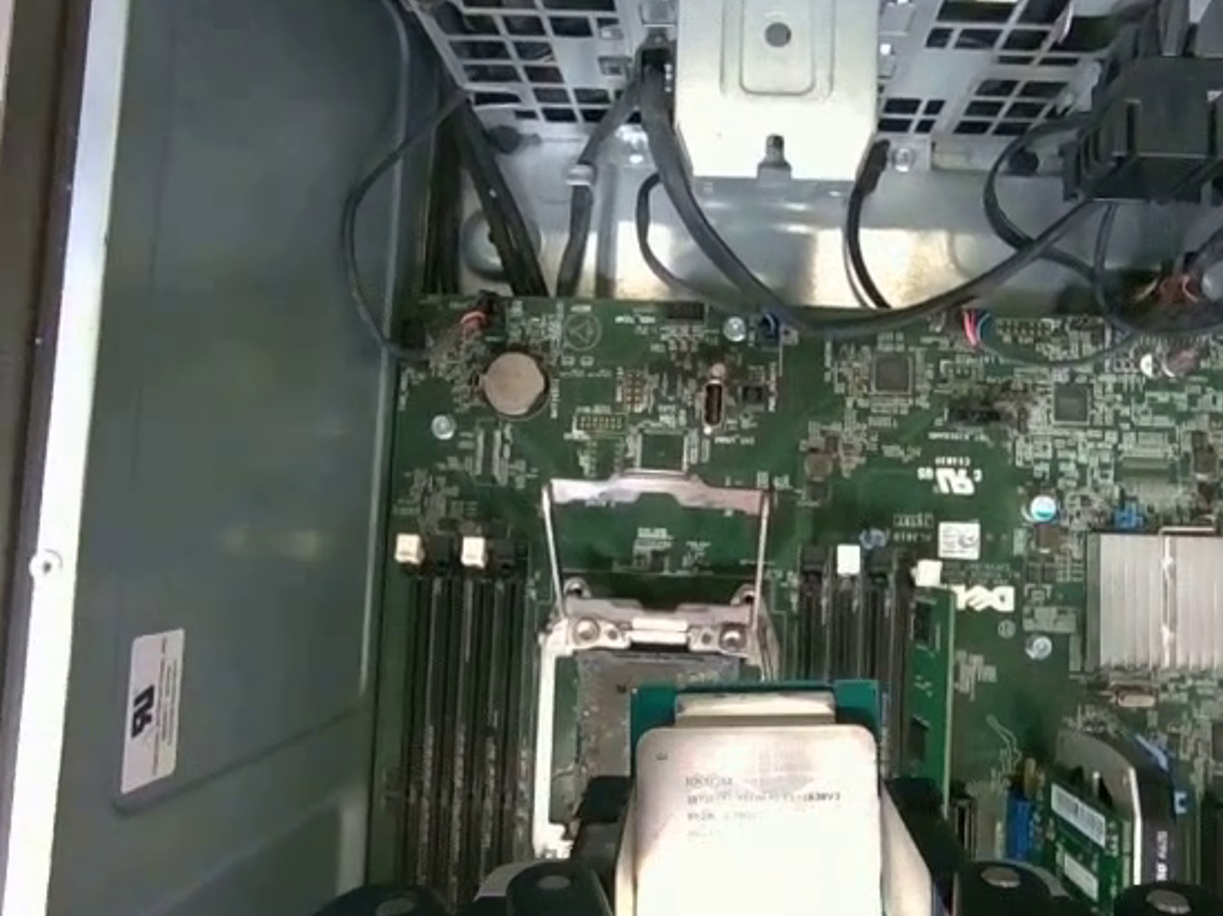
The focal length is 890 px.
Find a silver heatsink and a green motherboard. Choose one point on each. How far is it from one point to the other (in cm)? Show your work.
Silver heatsink: pixel (1166, 591), depth ≈ 27.1 cm
Green motherboard: pixel (947, 529), depth ≈ 28.4 cm
Offset across the image ≈ 6.7 cm
Depth offset = 28.4 - 27.1 = 1.3 cm
Distance = √(offset across the image² + depth offset²) = √(6.7² + 1.3²) = 6.8 cm
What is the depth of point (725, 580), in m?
0.284
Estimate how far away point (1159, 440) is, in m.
0.285
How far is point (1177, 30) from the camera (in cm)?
21.6
